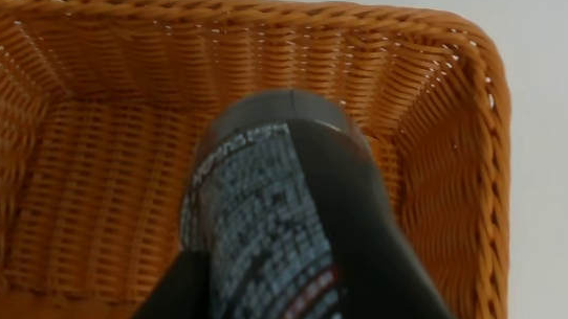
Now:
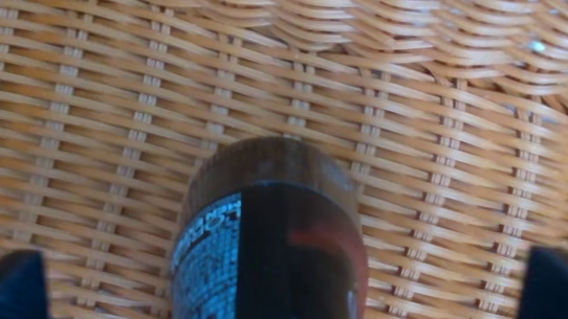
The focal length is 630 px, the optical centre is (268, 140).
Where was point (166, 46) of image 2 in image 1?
[168, 126]
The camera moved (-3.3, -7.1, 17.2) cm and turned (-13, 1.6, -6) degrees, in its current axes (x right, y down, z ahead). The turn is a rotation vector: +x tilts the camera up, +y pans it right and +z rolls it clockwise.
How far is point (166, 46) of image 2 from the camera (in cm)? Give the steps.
Match in image 1: (168, 126)
Lens distortion: small
Without the rotation = (168, 126) rotated by (13, -1.6, 6) degrees = (156, -32)
Disparity in y = -32 - 46 = -78 px
Pixels from centre = -32 - 140 = -172 px
Depth = (focal length * move down - pixels from centre * move ahead) / disparity = (630 * (-7.1) - (-172) * 17.2) / (-78) = (-4473 - (-2958.4)) / (-78) = -1514.6 / (-78) = 19.4 cm
